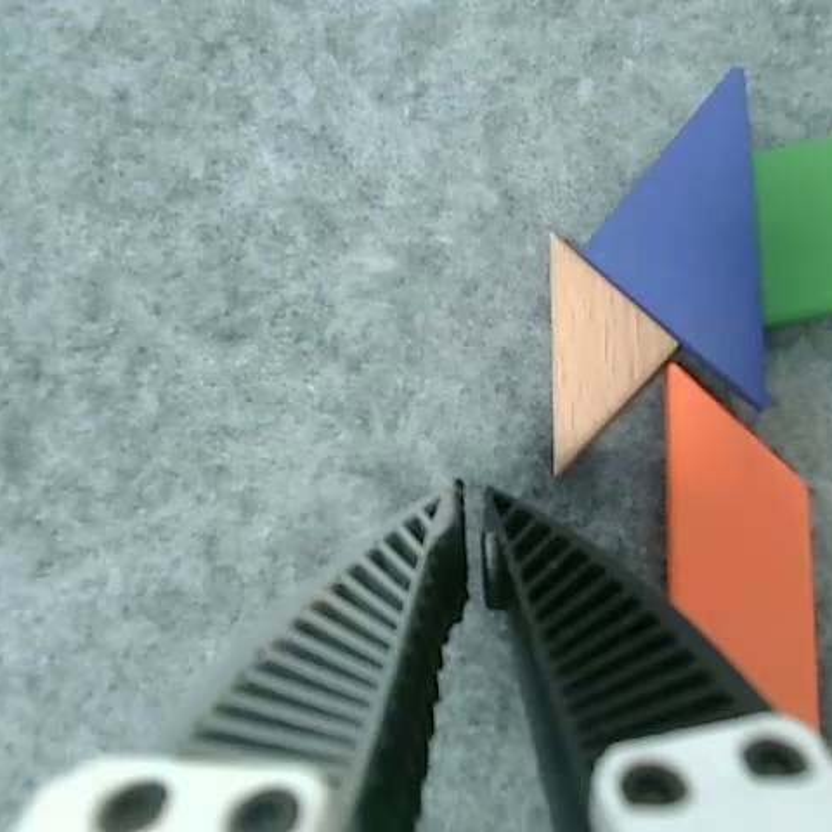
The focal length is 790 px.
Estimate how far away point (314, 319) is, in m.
0.145
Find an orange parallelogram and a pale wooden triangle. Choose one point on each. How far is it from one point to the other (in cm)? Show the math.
Orange parallelogram: pixel (742, 538), depth ~ 12.8 cm
Pale wooden triangle: pixel (591, 347), depth ~ 13.5 cm
Gap across the image ~ 3.9 cm
Depth gap = 13.5 - 12.8 = 0.7 cm
Total distance = sqrt(gap across the image**2 + depth gap**2) = sqrt(3.9**2 + 0.7**2) = 4.0 cm
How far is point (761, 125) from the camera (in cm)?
15.7
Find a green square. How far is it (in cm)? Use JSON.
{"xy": [824, 229], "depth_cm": 14.3}
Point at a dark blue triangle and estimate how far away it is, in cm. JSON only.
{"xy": [699, 262], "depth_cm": 13.6}
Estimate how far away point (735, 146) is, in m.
0.135
